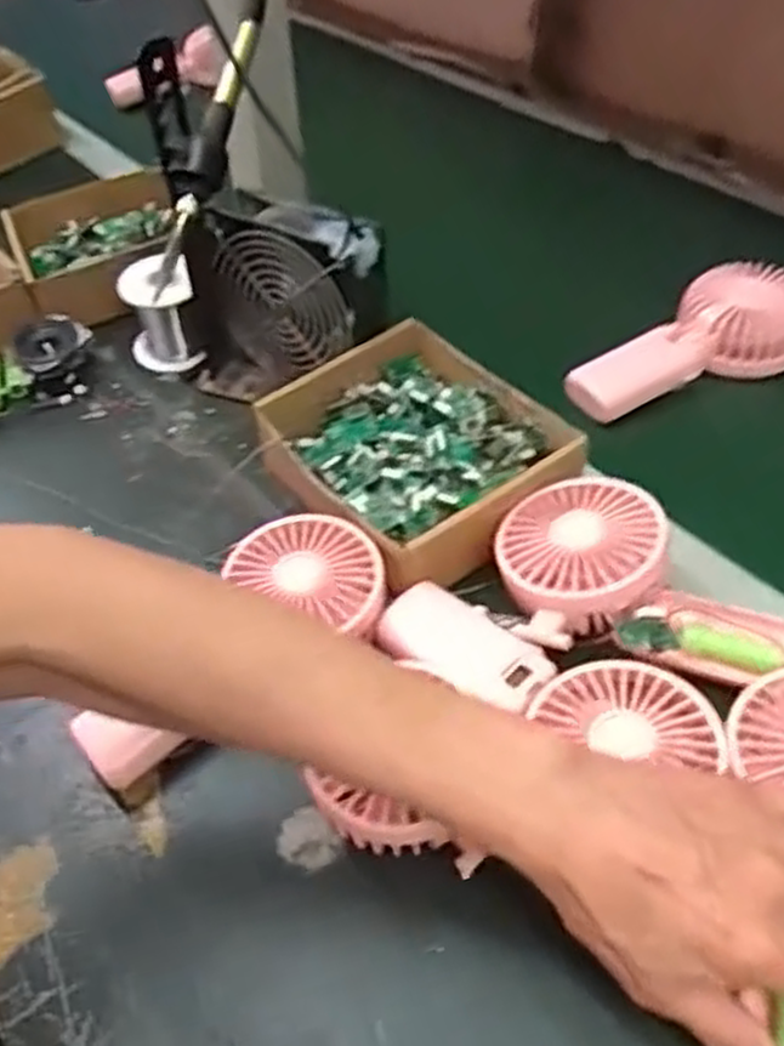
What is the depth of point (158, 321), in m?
0.678
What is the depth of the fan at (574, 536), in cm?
51.1
